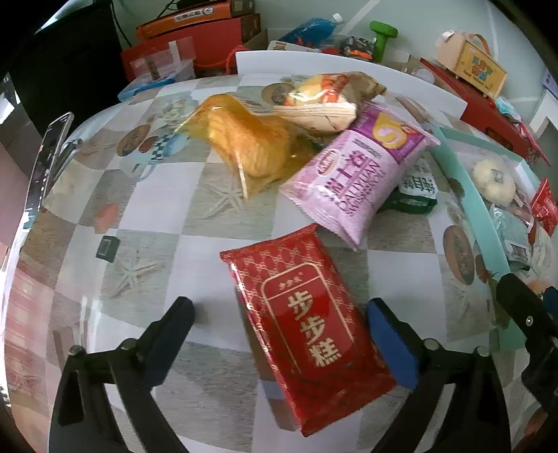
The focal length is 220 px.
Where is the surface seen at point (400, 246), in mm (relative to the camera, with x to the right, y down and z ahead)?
(85, 5, 132)

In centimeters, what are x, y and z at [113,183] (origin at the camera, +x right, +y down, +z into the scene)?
(-15.8, -5.4, 15.6)

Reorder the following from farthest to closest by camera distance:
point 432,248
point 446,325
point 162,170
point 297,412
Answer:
point 162,170 → point 432,248 → point 446,325 → point 297,412

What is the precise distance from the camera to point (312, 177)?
123mm

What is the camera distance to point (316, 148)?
13.9cm

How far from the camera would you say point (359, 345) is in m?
0.094

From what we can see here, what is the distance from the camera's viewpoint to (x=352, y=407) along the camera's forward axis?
0.077 meters

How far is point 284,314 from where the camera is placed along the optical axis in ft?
0.328

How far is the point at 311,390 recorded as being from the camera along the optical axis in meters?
0.083

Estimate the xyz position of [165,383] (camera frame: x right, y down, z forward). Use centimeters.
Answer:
(-6.7, 8.5, 9.4)

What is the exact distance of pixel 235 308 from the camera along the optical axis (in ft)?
0.377

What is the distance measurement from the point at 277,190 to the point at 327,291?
0.261 ft

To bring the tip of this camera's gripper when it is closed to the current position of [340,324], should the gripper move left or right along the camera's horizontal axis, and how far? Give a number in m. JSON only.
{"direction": "right", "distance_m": 0.032}

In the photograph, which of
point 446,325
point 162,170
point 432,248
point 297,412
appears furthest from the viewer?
point 162,170

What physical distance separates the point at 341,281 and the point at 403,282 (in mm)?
49

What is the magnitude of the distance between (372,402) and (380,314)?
0.195 feet

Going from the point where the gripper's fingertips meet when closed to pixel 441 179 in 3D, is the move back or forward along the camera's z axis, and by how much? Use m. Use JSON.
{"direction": "forward", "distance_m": 0.033}

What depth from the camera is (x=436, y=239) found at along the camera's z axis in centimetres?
13.4

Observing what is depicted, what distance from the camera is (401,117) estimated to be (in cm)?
11.9

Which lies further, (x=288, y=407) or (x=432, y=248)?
(x=432, y=248)

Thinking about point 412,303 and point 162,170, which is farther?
point 162,170

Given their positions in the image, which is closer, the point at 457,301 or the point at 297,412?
the point at 297,412

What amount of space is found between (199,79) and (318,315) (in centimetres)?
31.9

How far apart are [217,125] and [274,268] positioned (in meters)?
0.103

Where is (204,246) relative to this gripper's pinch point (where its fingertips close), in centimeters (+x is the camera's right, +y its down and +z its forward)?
(-4.6, -3.1, 0.0)

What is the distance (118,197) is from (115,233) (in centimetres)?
3.9

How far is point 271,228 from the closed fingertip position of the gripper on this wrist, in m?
0.043
